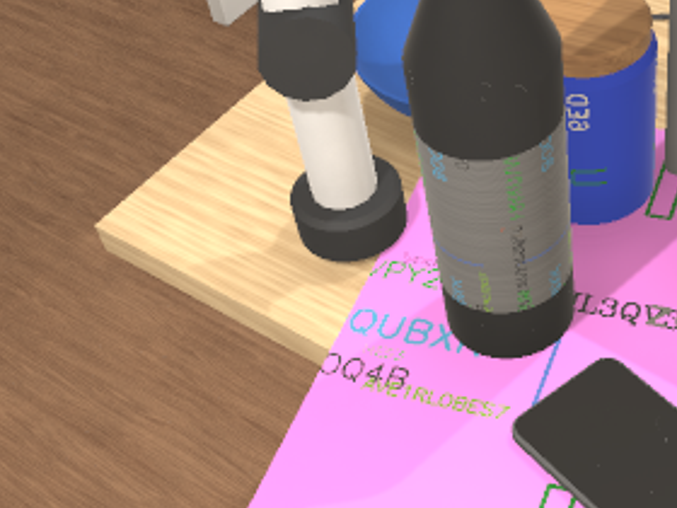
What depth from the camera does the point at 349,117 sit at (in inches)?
27.73

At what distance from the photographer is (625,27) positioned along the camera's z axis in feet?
2.195

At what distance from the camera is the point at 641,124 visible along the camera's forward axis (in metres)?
0.698

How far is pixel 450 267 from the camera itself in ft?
2.144

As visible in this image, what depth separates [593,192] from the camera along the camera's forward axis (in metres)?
0.721

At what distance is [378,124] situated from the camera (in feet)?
2.807
